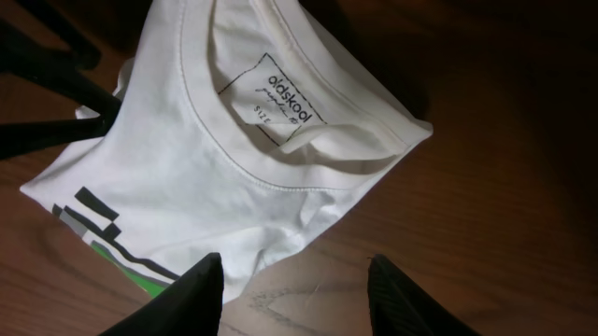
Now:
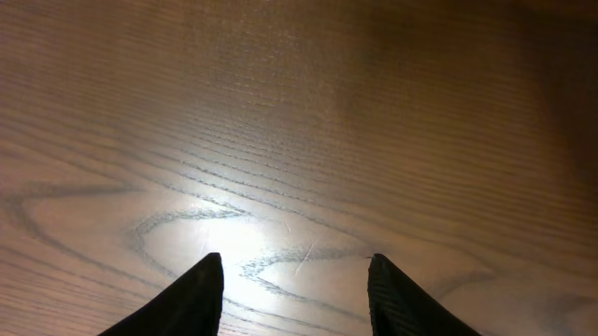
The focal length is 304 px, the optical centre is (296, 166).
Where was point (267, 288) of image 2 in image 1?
[277, 320]
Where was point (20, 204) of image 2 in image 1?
[40, 232]
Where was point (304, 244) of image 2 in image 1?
[314, 276]
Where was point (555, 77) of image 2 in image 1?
[558, 119]
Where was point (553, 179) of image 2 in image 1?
[560, 217]
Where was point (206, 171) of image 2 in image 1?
hidden
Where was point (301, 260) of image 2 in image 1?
[311, 292]
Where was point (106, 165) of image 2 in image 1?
hidden
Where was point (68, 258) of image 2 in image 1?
[83, 285]
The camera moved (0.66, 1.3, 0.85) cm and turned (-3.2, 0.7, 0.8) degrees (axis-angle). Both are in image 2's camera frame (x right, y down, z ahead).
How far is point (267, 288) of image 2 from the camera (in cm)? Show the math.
In image 1: (277, 320)
Lens distortion: small
Without the rotation = (277, 320) rotated by (3.2, -0.7, -0.8) degrees = (276, 300)
Disparity in y = 300 - 288 = 12 px
Pixels from centre = 300 - 166 = 134 px
Depth = (focal length * move down - pixels from centre * move ahead) / disparity = (304 * 1.3 - 134 * 0.85) / 12 = (395.2 - 113.9) / 12 = 281.3 / 12 = 23.4 cm
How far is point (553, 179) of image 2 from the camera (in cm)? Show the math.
In image 1: (560, 217)
Lens distortion: small
Without the rotation = (560, 217) rotated by (3.2, -0.7, -0.8) degrees = (552, 196)
Disparity in y = 196 - 179 = 17 px
Pixels from centre = 196 - 166 = 30 px
Depth = (focal length * move down - pixels from centre * move ahead) / disparity = (304 * 1.3 - 30 * 0.85) / 17 = (395.2 - 25.5) / 17 = 369.7 / 17 = 21.7 cm
